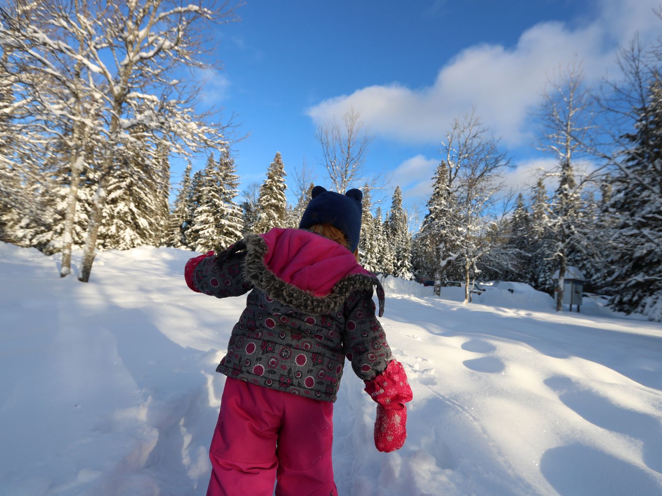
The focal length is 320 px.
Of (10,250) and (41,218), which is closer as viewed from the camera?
(41,218)

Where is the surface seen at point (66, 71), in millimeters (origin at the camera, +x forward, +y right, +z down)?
(7430, -6085, -4076)

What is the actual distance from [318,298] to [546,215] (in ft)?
61.3

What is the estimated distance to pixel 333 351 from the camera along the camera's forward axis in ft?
4.87

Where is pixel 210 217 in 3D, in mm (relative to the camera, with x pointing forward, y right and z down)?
(27298, -10323, -2601)

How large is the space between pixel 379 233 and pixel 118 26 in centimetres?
3213

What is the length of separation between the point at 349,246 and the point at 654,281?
17.5 meters

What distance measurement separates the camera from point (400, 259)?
39.2m

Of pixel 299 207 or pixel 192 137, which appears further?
pixel 299 207

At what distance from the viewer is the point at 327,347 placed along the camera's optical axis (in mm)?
1456

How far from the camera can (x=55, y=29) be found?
7181mm

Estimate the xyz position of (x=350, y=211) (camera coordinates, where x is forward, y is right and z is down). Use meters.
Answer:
(1.67, 0.10, -0.19)

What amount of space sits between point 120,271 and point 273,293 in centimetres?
1247

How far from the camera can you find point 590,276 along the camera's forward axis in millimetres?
25396

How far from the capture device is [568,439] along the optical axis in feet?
7.16

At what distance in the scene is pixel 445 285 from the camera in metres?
27.8

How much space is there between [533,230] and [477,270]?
508 centimetres

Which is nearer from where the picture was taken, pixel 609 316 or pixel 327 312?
pixel 327 312

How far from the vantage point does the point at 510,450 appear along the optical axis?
2099mm

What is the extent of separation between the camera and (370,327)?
1.46 meters

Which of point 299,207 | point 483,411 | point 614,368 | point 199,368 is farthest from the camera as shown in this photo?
point 299,207

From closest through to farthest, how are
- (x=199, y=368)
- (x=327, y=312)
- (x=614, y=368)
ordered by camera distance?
1. (x=327, y=312)
2. (x=199, y=368)
3. (x=614, y=368)

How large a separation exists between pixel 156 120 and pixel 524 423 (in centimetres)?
912
